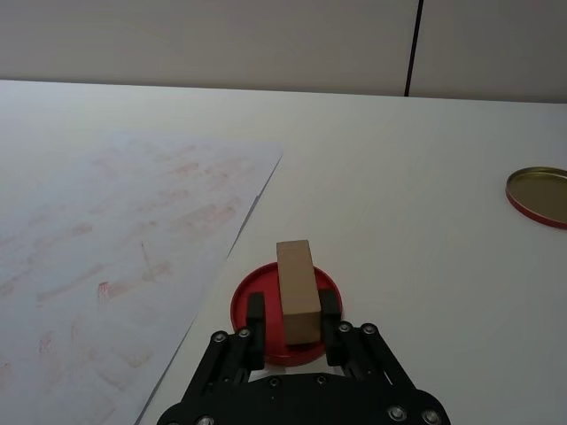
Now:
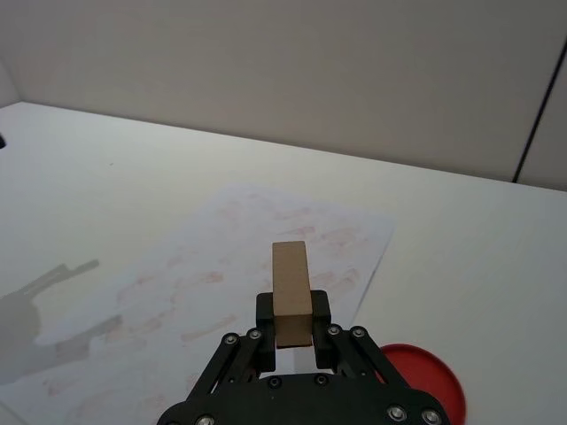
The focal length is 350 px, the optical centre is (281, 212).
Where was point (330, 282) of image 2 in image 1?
[211, 214]
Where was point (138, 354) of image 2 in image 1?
out of view
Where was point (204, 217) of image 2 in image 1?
[76, 170]
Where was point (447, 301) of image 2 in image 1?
[330, 213]
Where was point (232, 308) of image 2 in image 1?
[101, 256]
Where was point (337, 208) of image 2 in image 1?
[225, 142]
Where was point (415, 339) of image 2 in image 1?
hidden
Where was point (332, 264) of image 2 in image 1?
[215, 196]
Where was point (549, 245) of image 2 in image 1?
[430, 148]
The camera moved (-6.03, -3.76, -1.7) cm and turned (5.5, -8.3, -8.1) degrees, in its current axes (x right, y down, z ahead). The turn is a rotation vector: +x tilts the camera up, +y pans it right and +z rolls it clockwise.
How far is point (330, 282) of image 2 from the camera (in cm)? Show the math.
Same point in image 1: (211, 214)
Lens distortion: small
Corrected for the turn = (211, 214) rotated by (-5.5, 8.3, 8.1) degrees = (260, 241)
Disparity in x = 260 - 330 = -70 px
Pixels from centre = 260 - 281 = -21 px
Depth = (focal length × move right - pixels from centre × move ahead) / disparity = (350 × (-6.03) - (-21) × (-1.7)) / (-70) = (-2110.5 - 35.7) / (-70) = -2146.2 / (-70) = 30.7 cm
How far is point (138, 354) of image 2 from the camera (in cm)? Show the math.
Same point in image 1: out of view, so can't triangulate
Estimated depth ≈ 25.8 cm
